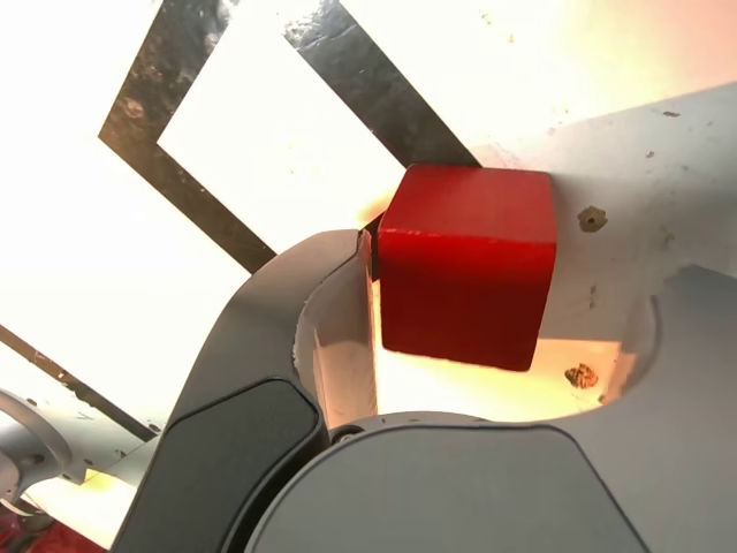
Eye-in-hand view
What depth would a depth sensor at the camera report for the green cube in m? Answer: can't see any green cube
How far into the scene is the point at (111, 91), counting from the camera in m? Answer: 0.149
